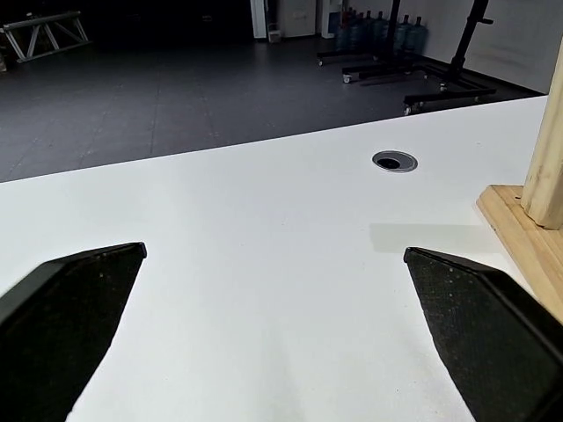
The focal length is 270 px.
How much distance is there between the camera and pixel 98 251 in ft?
0.260

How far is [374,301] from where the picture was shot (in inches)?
8.56

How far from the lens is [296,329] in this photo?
0.205 metres

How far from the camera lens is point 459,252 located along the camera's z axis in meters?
0.252

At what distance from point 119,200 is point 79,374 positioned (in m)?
0.316

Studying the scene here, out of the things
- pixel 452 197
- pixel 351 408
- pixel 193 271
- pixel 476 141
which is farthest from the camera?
pixel 476 141

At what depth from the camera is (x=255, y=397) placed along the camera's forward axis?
17.3cm

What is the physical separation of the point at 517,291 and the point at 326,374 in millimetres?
150

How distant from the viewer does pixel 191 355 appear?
19.4 centimetres

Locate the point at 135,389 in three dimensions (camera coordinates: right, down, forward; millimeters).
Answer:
(-97, 107, 179)

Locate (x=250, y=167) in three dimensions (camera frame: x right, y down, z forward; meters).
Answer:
(-0.045, -0.088, 0.376)

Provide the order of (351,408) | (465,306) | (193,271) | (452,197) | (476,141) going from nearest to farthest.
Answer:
(465,306) → (351,408) → (193,271) → (452,197) → (476,141)

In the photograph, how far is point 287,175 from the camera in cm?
35.8

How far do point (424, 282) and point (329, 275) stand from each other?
0.155 meters

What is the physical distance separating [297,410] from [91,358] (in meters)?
0.139

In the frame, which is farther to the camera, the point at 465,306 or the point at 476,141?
the point at 476,141

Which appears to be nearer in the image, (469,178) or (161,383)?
(161,383)

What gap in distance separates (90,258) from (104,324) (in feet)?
0.064

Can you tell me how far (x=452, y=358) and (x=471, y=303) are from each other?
1.8 centimetres

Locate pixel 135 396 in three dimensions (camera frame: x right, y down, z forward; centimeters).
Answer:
(-9.6, 11.0, 17.6)

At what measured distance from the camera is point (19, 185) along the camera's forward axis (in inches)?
14.42

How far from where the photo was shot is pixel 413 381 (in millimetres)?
175

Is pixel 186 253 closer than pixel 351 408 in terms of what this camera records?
No
